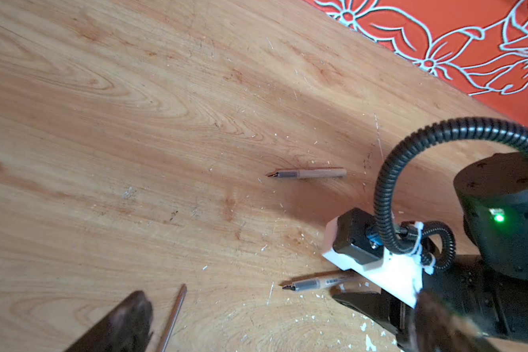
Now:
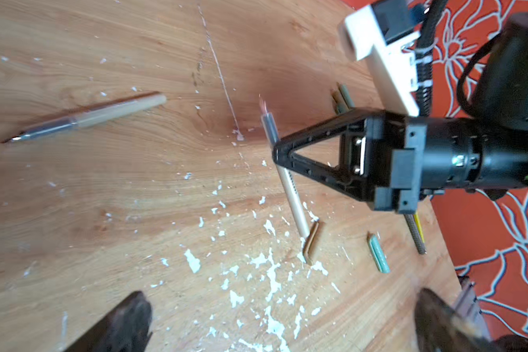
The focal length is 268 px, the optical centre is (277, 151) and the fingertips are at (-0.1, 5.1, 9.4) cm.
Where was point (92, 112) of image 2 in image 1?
[306, 170]
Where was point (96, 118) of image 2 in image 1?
[308, 175]
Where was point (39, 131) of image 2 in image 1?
[283, 174]
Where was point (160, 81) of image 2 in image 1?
[344, 161]
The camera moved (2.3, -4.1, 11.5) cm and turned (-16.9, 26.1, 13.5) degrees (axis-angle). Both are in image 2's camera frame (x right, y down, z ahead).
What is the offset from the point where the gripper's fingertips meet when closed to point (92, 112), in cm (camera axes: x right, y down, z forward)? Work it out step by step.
Match in image 1: (306, 170)
Lens distortion: small
Corrected for the turn = (306, 170) rotated by (16.9, -26.1, -13.5) degrees = (173, 96)
Disparity in x = 173 - 92 = 81 px
Pixels from centre = 173 - 277 = -104 px
Depth = (focal length * move right - pixels from centre * move ahead) / disparity = (268 * 2.3 - (-104) * 11.5) / 81 = (616.4 - (-1196)) / 81 = 1812.4 / 81 = 22.4 cm
Right of the camera ~ -15.5 cm
Down from the camera ~ -3.1 cm
From the fingertips = (right, down, depth) - fingertips = (-15.5, -3.1, 22.4) - (-0.1, 5.1, 9.4) = (-15.4, -8.2, 13.0) cm
Between the fingers? no
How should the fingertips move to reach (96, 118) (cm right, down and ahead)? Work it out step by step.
Match in image 1: (308, 175)
Lens distortion: small
Corrected for the turn = (308, 175) rotated by (16.9, -26.1, -13.5) degrees = (177, 100)
Disparity in x = 177 - 96 = 81 px
Pixels from centre = 177 - 277 = -100 px
Depth = (focal length * move right - pixels from centre * move ahead) / disparity = (268 * 2.3 - (-100) * 11.5) / 81 = (616.4 - (-1150)) / 81 = 1766.4 / 81 = 21.8 cm
Right of the camera ~ -14.7 cm
Down from the camera ~ -2.5 cm
From the fingertips = (right, down, depth) - fingertips = (-14.7, -2.5, 21.8) - (-0.1, 5.1, 9.4) = (-14.6, -7.6, 12.4) cm
Between the fingers? no
